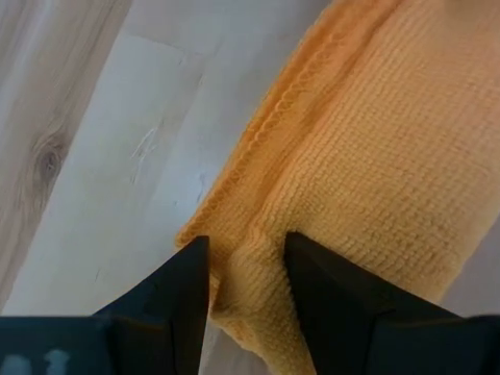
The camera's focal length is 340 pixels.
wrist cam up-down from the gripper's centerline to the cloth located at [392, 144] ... up: 3.5 centimeters
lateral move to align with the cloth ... right: 4.1 centimeters
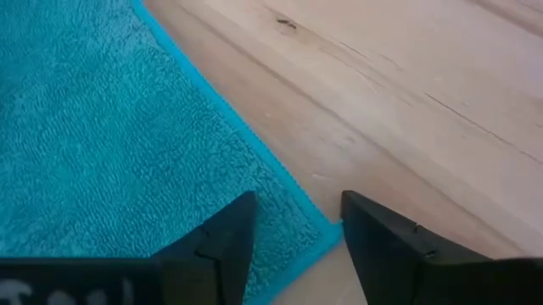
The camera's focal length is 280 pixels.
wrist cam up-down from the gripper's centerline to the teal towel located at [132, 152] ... up: 1.4 centimeters
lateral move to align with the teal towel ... left: 7.2 centimeters
